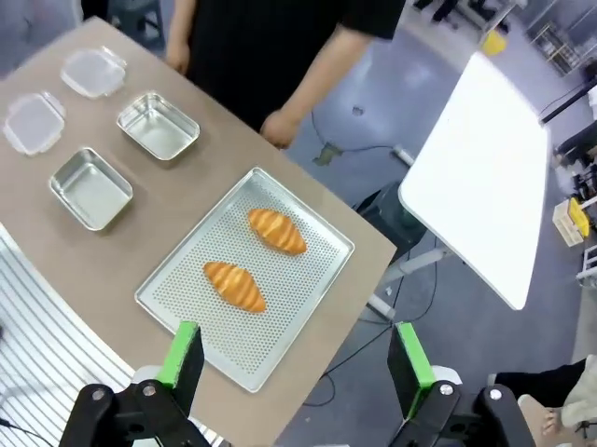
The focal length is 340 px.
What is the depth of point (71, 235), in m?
0.605
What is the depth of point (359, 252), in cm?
80.0
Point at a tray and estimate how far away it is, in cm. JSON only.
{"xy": [245, 344], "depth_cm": 65.0}
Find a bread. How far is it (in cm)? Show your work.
Position in the image: (270, 223)
Endpoints: (248, 216), (305, 244)
Span in the image = √((305 - 248)² + (244 - 216)²) = 64 px
Actual span ≈ 13.6 cm
Depth = focal length × actual span / span in the image = 340 × 13.6 / 64 = 72.2 cm
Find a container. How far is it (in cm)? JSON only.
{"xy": [152, 121], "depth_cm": 74.8}
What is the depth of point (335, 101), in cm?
217.6
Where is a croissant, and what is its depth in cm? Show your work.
Position in the image: (235, 284)
Endpoints: (219, 262), (254, 312)
Span in the image = √((254 - 219)² + (312 - 262)²) = 61 px
Actual span ≈ 12.2 cm
Depth = focal length × actual span / span in the image = 340 × 12.2 / 61 = 68.0 cm
